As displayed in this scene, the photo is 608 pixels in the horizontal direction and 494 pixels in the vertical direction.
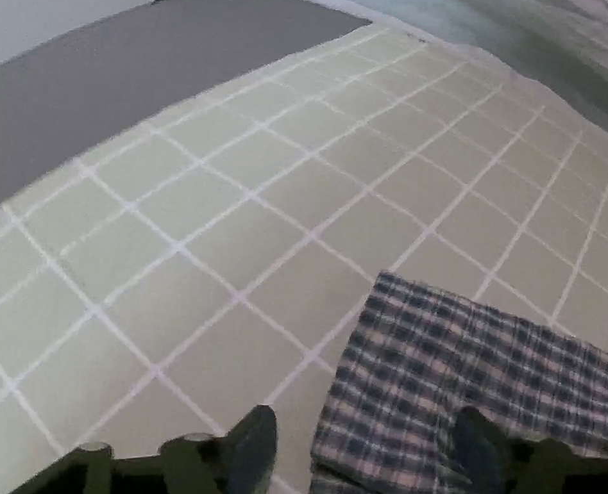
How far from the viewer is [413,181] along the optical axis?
0.257 m

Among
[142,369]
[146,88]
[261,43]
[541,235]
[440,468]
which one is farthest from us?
[261,43]

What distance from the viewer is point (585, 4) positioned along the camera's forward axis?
11.51 inches

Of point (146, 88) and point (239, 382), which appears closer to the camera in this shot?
point (239, 382)

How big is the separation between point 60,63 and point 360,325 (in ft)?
0.990

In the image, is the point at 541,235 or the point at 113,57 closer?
the point at 541,235

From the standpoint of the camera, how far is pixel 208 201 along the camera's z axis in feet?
0.752

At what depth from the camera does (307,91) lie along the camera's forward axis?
0.303m

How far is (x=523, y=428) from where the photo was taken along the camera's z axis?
0.527 feet

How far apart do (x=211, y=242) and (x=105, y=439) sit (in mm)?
98

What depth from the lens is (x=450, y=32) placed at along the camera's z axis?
389 mm

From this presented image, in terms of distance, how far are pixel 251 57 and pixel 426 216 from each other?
0.182m

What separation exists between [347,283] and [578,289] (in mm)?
126

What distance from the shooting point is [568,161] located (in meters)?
0.298

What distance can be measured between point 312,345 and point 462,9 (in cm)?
33.7

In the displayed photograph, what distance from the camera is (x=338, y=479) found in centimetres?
14.6

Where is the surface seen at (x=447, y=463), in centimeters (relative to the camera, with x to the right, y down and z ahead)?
(4.8, 7.4, 14.6)

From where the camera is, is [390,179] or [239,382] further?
[390,179]

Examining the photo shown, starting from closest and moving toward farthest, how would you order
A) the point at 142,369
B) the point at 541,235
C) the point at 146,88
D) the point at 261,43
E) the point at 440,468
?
the point at 440,468 → the point at 142,369 → the point at 541,235 → the point at 146,88 → the point at 261,43

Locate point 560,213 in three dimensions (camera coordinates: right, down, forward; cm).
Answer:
(15.4, -2.3, 25.8)

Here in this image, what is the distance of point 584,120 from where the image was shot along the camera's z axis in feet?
1.128

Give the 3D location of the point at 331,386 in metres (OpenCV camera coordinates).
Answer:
(0.010, 0.050, 0.166)

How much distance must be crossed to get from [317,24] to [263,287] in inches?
11.06
